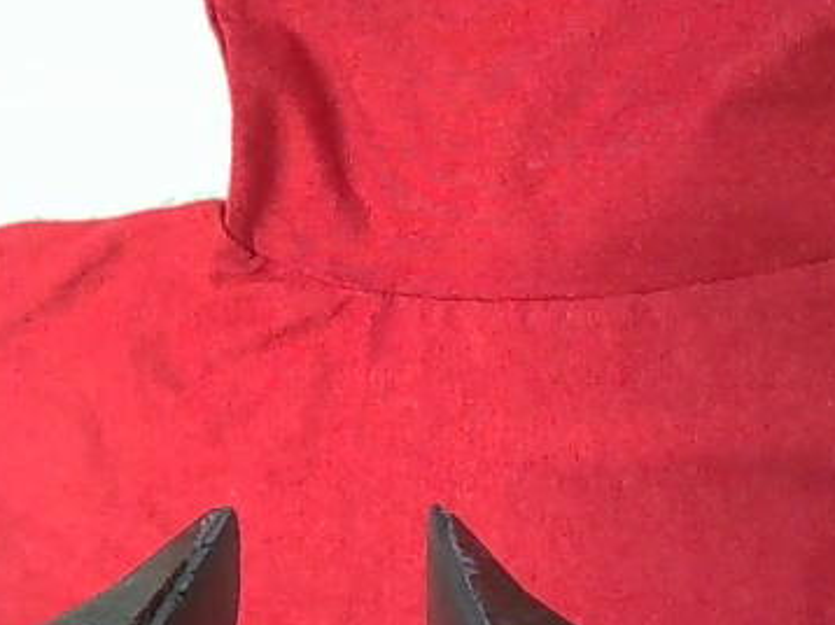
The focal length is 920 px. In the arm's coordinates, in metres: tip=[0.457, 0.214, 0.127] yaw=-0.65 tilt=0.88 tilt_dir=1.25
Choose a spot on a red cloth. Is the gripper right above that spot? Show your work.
Red cloth: at (651, 232)
Going straight down, the gripper lands at: (491, 465)
Offset right in the image ≈ 0.040 m
Offset up in the image ≈ 0.061 m
Image right, in the arm's axes = (cos(yaw), sin(yaw)) = (cos(-0.65), sin(-0.65)) = (0.796, -0.605)
Image up, in the arm's axes = (-sin(yaw), cos(yaw)) = (0.605, 0.796)
Move = offset right × image right + offset up × image up = 0.040 × (0.796, -0.605) + 0.061 × (0.605, 0.796) = (0.069, 0.024) m
Target = tip + move = (0.457, 0.214) + (0.069, 0.024) = (0.526, 0.238) m
Length of the move = √(0.069² + 0.024²) = 0.073 m
Lined up (within 0.02 m)? 0.073 ≥ 0.02, so no
